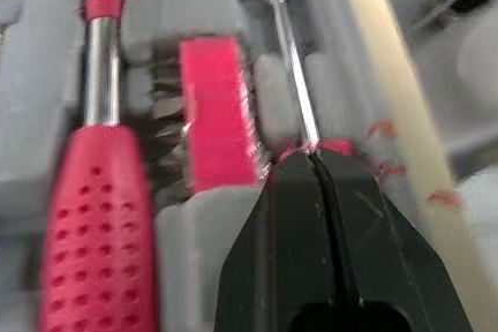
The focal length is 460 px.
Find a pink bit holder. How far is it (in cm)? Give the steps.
Location: (217, 113)
Endpoints: (184, 117), (251, 108)
Apparent span = sqrt((251 - 184)^2 + (117 - 108)^2) = 68 px
Physical span ≈ 1.7 cm
Distance = focal length * physical span / apparent span = 460 * 1.7 / 68 = 11.5 cm
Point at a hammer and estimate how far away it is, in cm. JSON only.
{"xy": [97, 224], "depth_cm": 9.5}
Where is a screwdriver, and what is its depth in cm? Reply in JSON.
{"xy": [286, 38], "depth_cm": 12.9}
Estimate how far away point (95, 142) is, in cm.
10.5
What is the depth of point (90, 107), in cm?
11.0
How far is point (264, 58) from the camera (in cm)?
12.5
